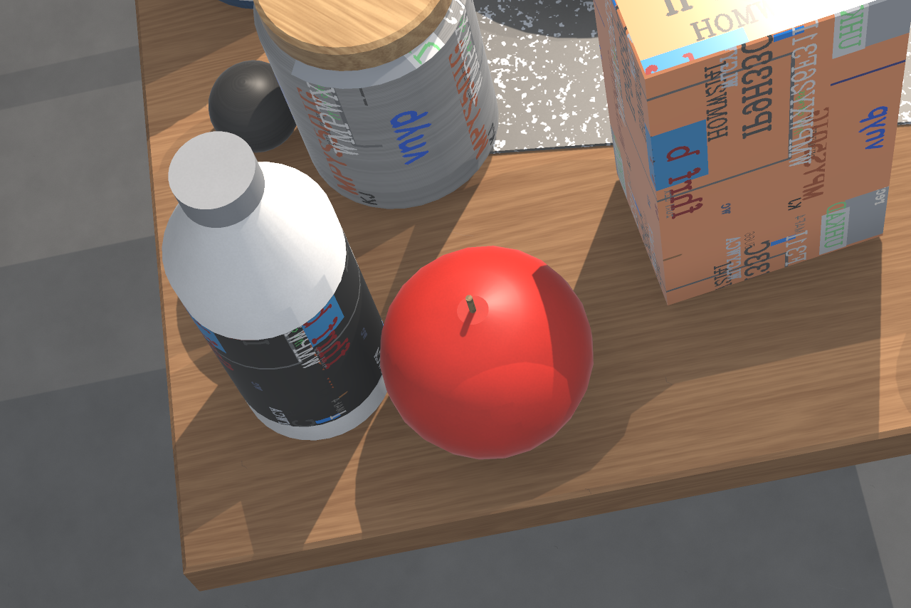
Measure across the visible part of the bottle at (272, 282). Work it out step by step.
Actual size ≈ 6.3 cm
Edge pixels: (199, 329), (345, 237)
Size in the image = √((345 − 199)² + (329 − 237)²) = 173 px
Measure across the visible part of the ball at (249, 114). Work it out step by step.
Actual size ≈ 3.8 cm
Edge pixels: (229, 68), (265, 151)
Size in the image = √((265 − 229)² + (151 − 68)²) = 90 px
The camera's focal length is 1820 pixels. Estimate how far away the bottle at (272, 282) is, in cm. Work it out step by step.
Depth = focal length × actual size / size in the image = 1820 × 6.3 / 173 = 66.3 cm
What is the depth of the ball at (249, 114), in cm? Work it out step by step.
Depth = focal length × actual size / size in the image = 1820 × 3.8 / 90 = 76.8 cm
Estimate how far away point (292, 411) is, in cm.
71.4
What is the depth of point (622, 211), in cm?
76.7
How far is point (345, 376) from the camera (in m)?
0.704
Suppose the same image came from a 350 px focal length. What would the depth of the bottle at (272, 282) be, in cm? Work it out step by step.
Depth = focal length × actual size / size in the image = 350 × 6.3 / 173 = 12.7 cm
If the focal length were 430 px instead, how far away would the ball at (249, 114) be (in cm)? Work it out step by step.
Depth = focal length × actual size / size in the image = 430 × 3.8 / 90 = 18.2 cm
